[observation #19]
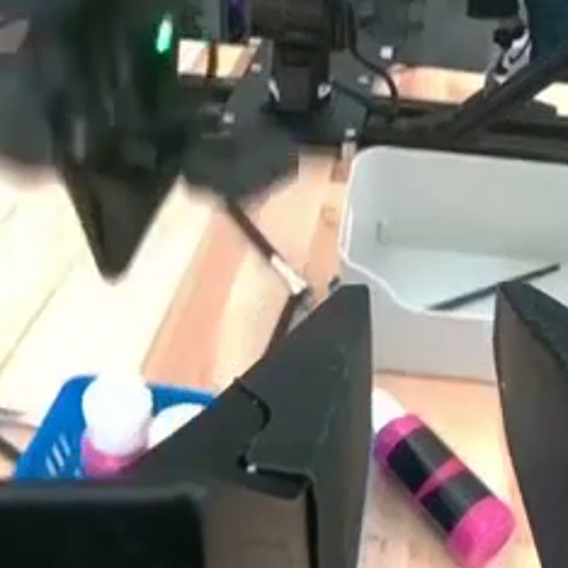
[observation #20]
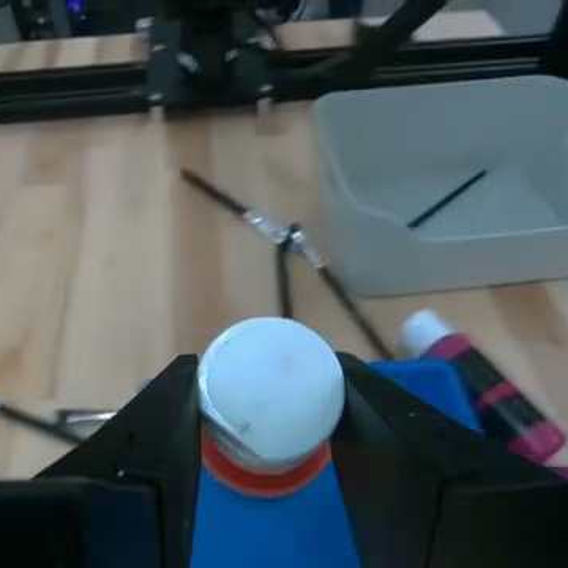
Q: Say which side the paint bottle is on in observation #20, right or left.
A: right
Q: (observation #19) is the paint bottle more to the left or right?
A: right
